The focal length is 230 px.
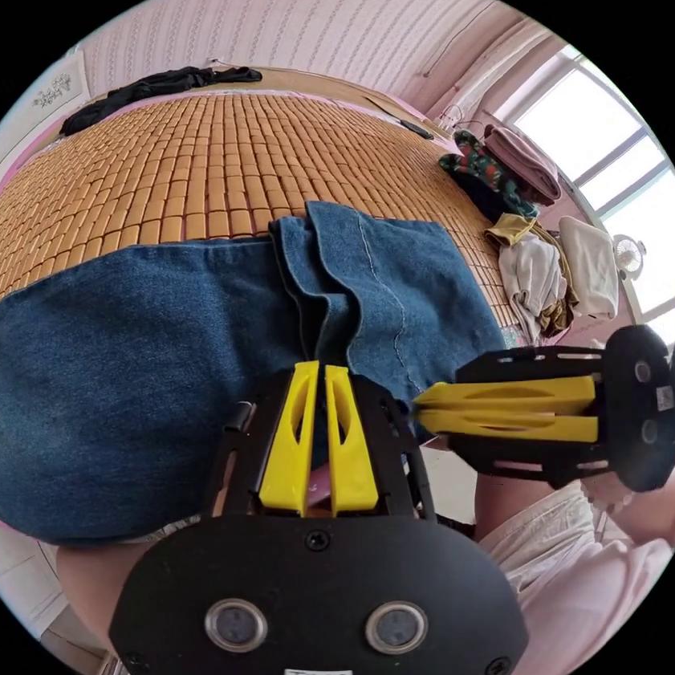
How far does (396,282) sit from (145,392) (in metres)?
0.239

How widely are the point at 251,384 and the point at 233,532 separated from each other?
0.373 feet

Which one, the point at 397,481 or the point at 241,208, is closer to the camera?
the point at 397,481

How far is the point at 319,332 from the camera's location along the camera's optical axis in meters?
0.175

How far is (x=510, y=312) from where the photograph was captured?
1.142 ft

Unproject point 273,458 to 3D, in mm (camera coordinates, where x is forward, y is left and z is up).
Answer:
(67, 21, -40)

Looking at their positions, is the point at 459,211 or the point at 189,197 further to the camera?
the point at 459,211

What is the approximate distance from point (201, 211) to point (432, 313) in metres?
0.268

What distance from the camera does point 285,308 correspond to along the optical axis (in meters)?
0.174

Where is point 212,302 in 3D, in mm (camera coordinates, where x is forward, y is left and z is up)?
(152, 93, 28)

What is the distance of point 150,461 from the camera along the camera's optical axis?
4.00 inches

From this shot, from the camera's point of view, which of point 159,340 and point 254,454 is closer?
point 254,454

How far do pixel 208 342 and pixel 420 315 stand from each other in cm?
19.2

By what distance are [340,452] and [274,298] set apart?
0.135 meters

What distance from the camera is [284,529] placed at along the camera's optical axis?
0.042 metres

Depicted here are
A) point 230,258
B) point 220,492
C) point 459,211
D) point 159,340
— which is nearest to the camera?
point 220,492

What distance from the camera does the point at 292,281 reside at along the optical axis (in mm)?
178

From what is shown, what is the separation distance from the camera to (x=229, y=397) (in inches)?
5.42

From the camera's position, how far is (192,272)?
15.3 centimetres

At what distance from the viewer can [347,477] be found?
0.063m

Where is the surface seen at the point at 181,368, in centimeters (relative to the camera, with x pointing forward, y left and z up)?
(13.0, 10.6, -1.9)

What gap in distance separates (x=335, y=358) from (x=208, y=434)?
109mm

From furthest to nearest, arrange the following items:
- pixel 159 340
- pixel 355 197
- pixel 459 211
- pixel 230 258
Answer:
1. pixel 459 211
2. pixel 355 197
3. pixel 230 258
4. pixel 159 340
